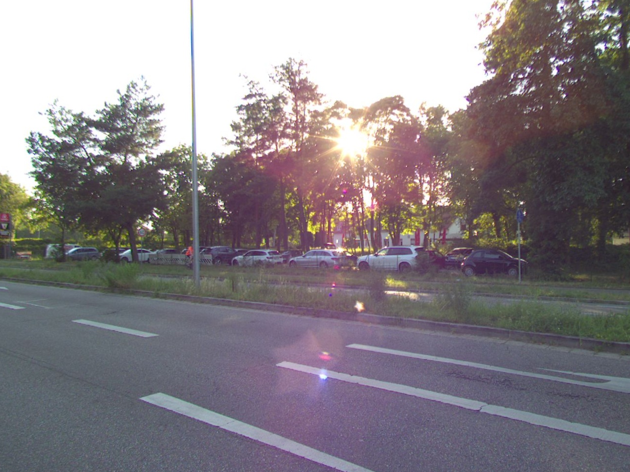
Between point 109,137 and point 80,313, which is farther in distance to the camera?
point 109,137

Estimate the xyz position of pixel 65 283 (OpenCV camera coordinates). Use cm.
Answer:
(-927, 173, 1860)

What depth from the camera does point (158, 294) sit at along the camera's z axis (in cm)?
1404

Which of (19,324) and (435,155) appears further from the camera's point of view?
(435,155)

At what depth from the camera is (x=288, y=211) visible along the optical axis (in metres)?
62.1

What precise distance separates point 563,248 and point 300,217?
34.1 metres

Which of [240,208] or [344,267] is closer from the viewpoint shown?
[344,267]

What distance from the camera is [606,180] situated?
20.6 meters

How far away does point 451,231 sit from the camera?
77.6 metres

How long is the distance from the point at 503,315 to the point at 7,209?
253ft

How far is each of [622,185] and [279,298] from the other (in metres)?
17.1

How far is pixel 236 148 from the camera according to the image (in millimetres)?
57985

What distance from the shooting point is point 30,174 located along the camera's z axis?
38.7 m

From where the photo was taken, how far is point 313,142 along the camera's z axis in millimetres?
46426

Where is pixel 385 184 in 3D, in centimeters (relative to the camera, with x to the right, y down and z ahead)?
(625, -445, 4314)

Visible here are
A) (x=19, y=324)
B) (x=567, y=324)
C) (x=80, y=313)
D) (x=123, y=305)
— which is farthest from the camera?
(x=123, y=305)

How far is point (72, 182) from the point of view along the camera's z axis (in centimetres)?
3727

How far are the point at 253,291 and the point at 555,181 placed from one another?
45.3 feet

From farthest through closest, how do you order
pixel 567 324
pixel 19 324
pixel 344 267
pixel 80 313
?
1. pixel 344 267
2. pixel 80 313
3. pixel 19 324
4. pixel 567 324

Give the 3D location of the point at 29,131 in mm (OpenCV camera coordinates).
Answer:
(-20647, -7329, 36329)

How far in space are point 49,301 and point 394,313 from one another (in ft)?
33.0

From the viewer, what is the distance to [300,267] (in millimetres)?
33599

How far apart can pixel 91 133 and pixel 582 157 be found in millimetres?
35270
